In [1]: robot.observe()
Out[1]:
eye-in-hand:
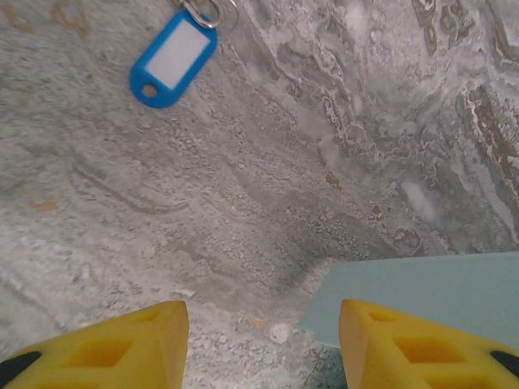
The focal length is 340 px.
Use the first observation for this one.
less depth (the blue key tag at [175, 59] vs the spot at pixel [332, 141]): the blue key tag at [175, 59]
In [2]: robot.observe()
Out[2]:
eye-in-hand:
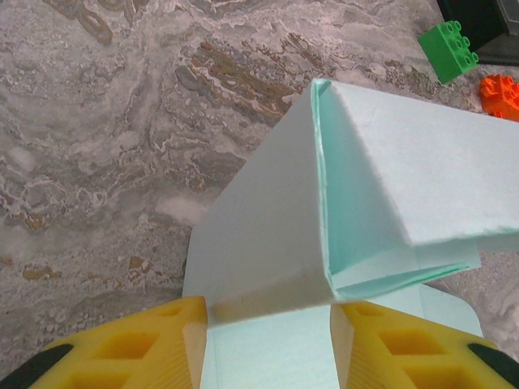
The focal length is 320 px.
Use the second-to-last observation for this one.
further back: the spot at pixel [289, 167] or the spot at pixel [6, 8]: the spot at pixel [289, 167]
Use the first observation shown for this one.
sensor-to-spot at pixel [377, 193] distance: 19.2 centimeters
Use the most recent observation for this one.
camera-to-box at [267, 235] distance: 7.9 centimeters
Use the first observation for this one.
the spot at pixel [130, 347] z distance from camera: 6.6 centimeters
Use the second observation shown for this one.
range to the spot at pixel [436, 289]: 21.3 centimeters
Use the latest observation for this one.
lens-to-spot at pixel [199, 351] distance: 8.5 centimeters
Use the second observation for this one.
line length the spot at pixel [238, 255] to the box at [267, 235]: 1.8 centimeters
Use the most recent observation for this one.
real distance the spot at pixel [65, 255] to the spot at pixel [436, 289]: 21.7 centimeters
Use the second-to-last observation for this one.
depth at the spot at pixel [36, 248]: 12.8 centimeters
